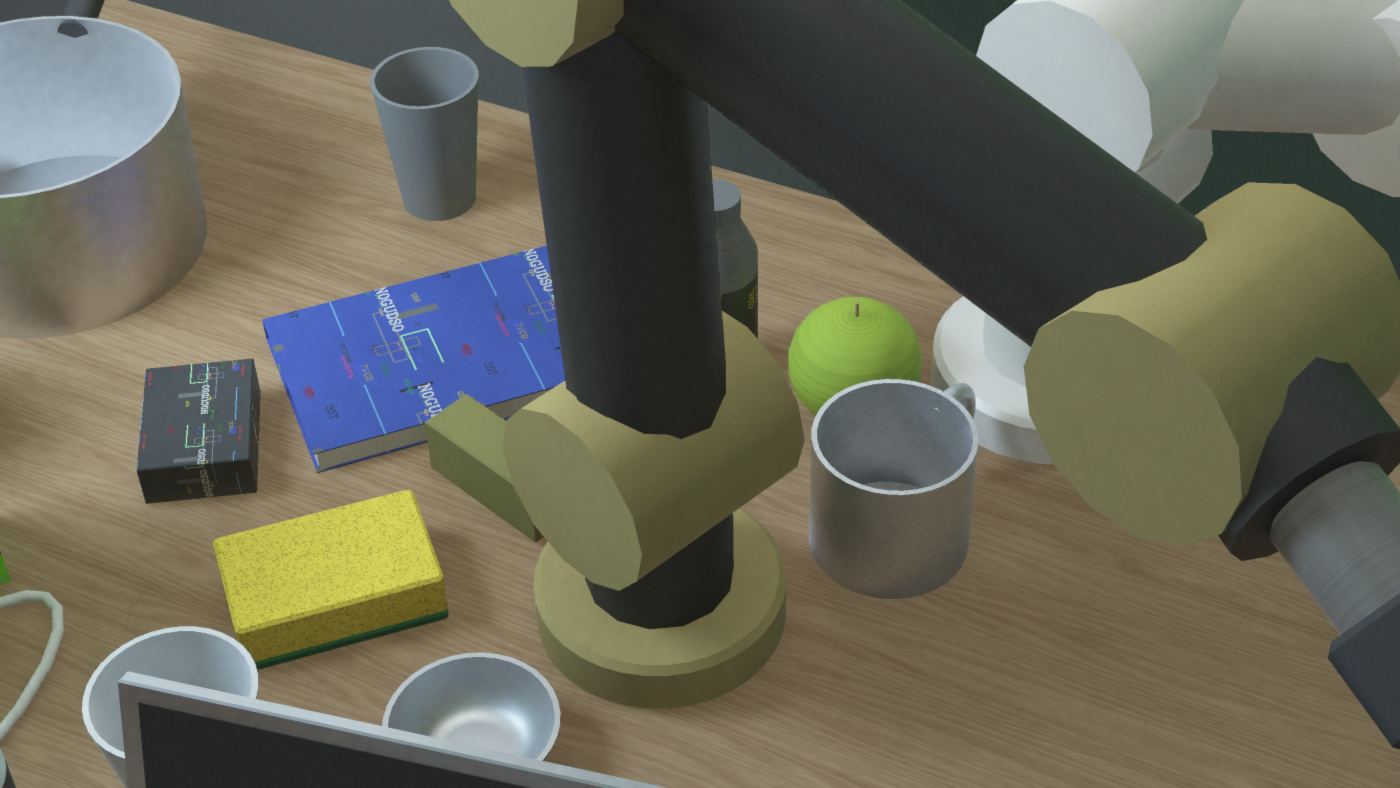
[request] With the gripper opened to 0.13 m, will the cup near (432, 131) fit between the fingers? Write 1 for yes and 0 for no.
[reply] 1
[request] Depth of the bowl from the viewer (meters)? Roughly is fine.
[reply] 1.1
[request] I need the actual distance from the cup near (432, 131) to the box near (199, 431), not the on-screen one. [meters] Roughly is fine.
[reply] 0.3
